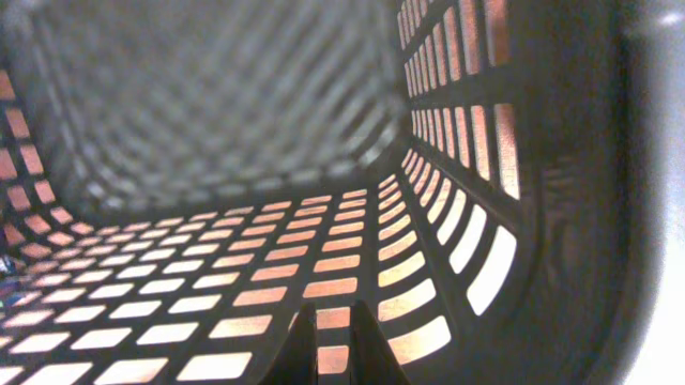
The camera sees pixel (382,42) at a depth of 11.5 inches.
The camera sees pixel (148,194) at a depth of 14.0 inches.
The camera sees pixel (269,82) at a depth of 12.3 inches.
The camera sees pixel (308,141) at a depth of 12.6 inches.
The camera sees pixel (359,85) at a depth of 11.9 inches.
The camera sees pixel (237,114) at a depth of 12.7 inches.
